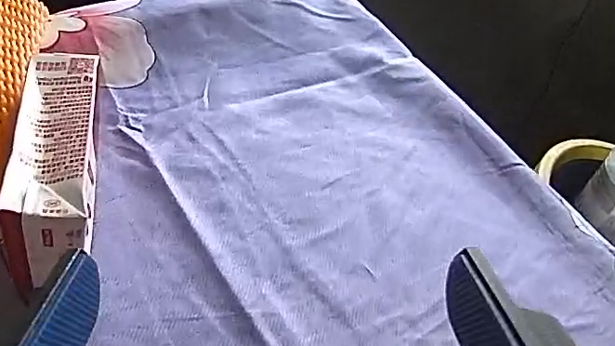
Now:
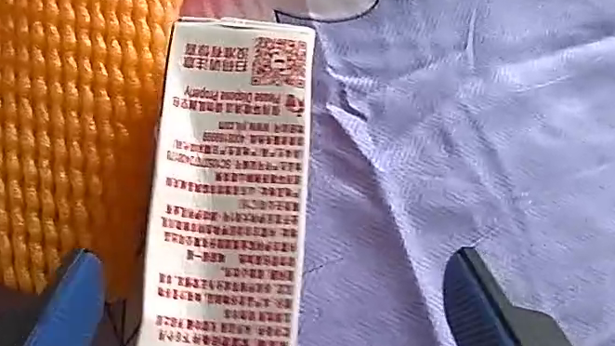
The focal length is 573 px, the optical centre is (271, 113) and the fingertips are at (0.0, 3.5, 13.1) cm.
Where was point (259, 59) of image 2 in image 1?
[71, 64]
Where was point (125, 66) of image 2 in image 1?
[6, 94]
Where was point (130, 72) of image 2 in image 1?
[8, 97]
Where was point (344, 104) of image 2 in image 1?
[127, 125]
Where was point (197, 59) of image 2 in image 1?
[41, 67]
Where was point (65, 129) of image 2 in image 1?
out of view
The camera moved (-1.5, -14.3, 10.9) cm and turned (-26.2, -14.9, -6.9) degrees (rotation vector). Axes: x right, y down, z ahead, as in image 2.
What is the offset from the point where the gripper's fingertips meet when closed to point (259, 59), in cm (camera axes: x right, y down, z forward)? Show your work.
Same point in image 1: (71, 64)
Lens distortion: small
Corrected for the turn = (71, 64) rotated by (26.2, 14.9, 6.9) degrees = (236, -240)
Disparity in y = -240 − 59 = -299 px
Pixels from centre = -240 − 113 = -353 px
Depth = (focal length × move down − pixels from centre × move ahead) / disparity = (573 × (-14.3) − (-353) × 10.9) / (-299) = (-8193.9 − (-3847.7)) / (-299) = -4346.2 / (-299) = 14.5 cm
Right of the camera = (x − centre x) × depth / focal length = (259 − 271) × 14.5 / 573 = -0.3 cm
Down from the camera = (y − centre y) × depth / focal length = (59 − 113) × 14.5 / 573 = -1.4 cm
Offset = (right, down, depth) − fingertips = (-0.3, -1.4, 14.5) − (0.0, 3.5, 13.1) = (-0.3, -4.9, 1.4) cm
Would the fingertips close on that exact spot? no
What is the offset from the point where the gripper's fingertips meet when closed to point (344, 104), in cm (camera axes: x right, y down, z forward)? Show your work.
Same point in image 1: (127, 125)
Lens distortion: small
Corrected for the turn = (127, 125) rotated by (26.2, 14.9, 6.9) degrees = (291, -161)
Disparity in y = -161 − 104 = -265 px
Pixels from centre = -161 − 113 = -274 px
Depth = (focal length × move down − pixels from centre × move ahead) / disparity = (573 × (-14.3) − (-274) × 10.9) / (-265) = (-8193.9 − (-2986.6)) / (-265) = -5207.3 / (-265) = 19.7 cm
Right of the camera = (x − centre x) × depth / focal length = (344 − 271) × 19.7 / 573 = 2.5 cm
Down from the camera = (y − centre y) × depth / focal length = (104 − 113) × 19.7 / 573 = -0.3 cm
Offset = (right, down, depth) − fingertips = (2.5, -0.3, 19.7) − (0.0, 3.5, 13.1) = (2.5, -3.8, 6.6) cm
Would the fingertips close on that exact spot? no
